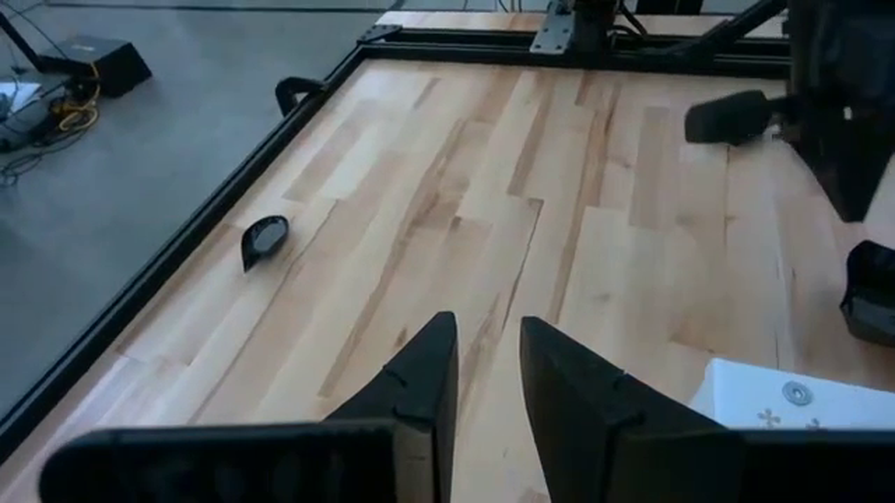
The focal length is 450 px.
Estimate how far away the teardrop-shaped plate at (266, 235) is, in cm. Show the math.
Real size ≈ 5.6 cm
Opposite edges: (242, 252), (287, 223)
Size in the image = √((287 - 242)² + (252 - 223)²) = 54 px
Depth = focal length · real size / size in the image = 450 · 5.6 / 54 = 46.7 cm
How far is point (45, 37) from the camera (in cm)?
292.8
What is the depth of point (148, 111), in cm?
256.9
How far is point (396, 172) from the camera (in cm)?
54.9
